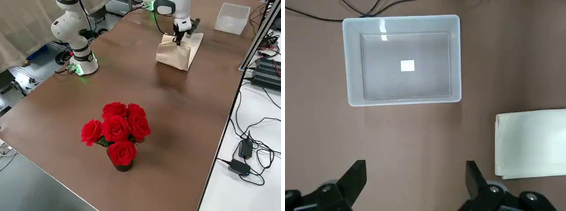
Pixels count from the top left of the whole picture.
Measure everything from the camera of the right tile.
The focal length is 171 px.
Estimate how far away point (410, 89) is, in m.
0.58
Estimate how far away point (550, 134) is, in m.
0.59
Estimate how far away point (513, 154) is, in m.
0.59
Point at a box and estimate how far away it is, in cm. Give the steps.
Position in the image: (456, 62)
Edges: (344, 62), (461, 58)
Size in the image = sqrt((461 - 344)**2 + (62 - 58)**2) = 117 px
True size ~ 32.9 cm
Depth = focal length * true size / size in the image = 171 * 32.9 / 117 = 48.1 cm
